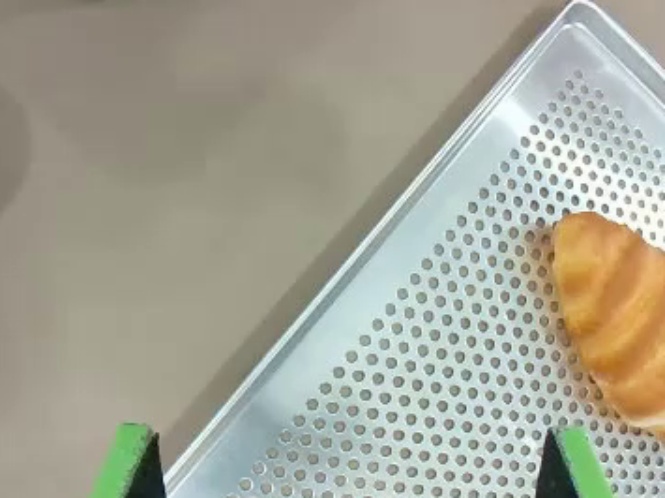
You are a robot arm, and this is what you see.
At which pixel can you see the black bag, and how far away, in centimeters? I don't see any black bag in this image.
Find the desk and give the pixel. column 188, row 148
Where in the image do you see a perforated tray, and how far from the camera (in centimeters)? column 375, row 337, 26.7 cm
